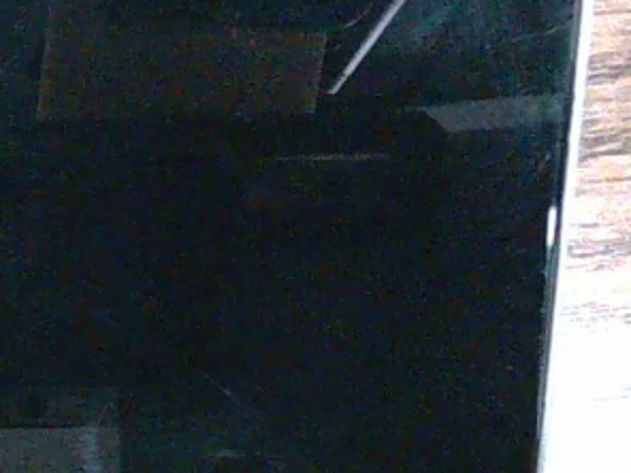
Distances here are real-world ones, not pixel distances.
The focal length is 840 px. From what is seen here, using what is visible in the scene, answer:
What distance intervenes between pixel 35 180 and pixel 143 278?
0.039 ft

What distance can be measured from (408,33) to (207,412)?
0.115ft

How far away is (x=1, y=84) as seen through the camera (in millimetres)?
61

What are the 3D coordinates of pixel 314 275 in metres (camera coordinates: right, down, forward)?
(0.000, 0.003, 0.070)

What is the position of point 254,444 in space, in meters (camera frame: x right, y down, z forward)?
(-0.005, 0.018, 0.073)

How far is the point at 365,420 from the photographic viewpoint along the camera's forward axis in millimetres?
75

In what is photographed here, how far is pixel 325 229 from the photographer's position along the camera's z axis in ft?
0.23

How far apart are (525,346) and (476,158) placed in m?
0.02

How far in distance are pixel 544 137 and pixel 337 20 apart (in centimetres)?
1.8

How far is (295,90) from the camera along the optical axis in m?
0.07

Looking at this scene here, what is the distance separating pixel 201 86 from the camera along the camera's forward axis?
6.4 centimetres

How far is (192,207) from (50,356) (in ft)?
0.06

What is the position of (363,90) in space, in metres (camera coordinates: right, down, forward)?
(0.003, -0.011, 0.065)

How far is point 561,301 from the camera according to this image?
0.368ft

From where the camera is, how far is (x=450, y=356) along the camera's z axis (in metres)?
0.07

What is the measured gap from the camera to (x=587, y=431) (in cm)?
11.8

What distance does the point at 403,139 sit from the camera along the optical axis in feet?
0.22
